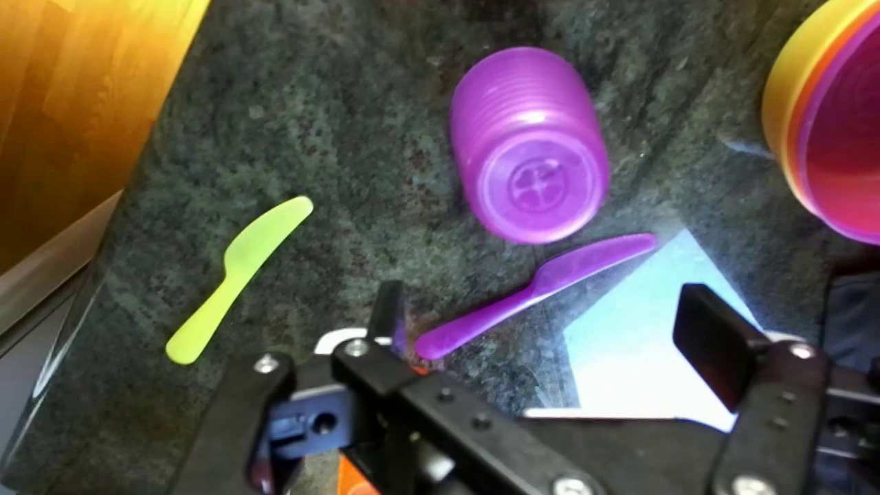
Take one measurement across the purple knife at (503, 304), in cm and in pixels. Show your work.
Physical size ~ 16.7 cm
Endpoints: (415, 349), (644, 233)
Size in the image = sqrt((644 - 415)**2 + (349 - 233)**2) = 257 px
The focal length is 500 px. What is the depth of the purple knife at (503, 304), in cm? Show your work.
Distance = focal length * physical size / size in the image = 500 * 16.7 / 257 = 32.5 cm
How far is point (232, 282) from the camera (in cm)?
33.2
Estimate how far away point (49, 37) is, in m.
1.160
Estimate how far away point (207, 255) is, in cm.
32.4
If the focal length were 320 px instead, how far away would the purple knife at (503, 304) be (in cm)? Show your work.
Distance = focal length * physical size / size in the image = 320 * 16.7 / 257 = 20.8 cm
